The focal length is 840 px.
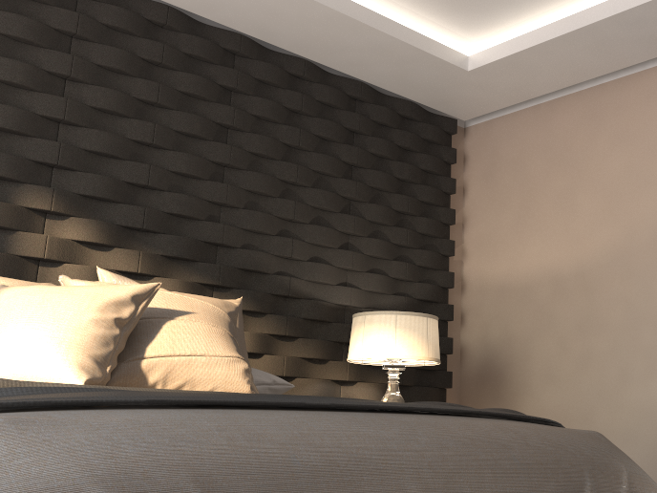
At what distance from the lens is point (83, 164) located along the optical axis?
379cm

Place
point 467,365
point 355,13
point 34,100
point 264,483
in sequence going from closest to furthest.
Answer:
point 264,483 → point 34,100 → point 355,13 → point 467,365

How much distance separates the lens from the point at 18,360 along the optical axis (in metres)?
2.48

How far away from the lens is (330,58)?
4.58m

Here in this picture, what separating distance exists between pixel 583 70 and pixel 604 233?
91cm

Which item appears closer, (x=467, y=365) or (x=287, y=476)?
(x=287, y=476)

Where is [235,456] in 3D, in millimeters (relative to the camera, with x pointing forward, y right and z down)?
(1591, -166, 381)

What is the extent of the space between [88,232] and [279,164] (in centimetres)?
107

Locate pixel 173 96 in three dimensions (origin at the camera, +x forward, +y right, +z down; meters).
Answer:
(4.09, -0.72, -0.71)

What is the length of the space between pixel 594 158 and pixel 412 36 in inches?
48.7

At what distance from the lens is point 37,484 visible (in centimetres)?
137

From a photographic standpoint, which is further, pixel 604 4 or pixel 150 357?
pixel 604 4

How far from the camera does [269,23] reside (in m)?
4.23

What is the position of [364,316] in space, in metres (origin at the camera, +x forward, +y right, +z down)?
(4.11, 0.18, 0.34)

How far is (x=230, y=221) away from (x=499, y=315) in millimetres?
1749

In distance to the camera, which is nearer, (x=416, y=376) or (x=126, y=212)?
(x=126, y=212)

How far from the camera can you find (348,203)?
470 cm

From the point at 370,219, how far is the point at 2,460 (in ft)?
11.4

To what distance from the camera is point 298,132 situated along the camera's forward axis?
4.50 metres

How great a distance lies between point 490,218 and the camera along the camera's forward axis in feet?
16.9

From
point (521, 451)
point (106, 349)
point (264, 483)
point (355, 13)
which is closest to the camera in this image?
point (264, 483)

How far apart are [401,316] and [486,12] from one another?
1.65m

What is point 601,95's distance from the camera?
181 inches
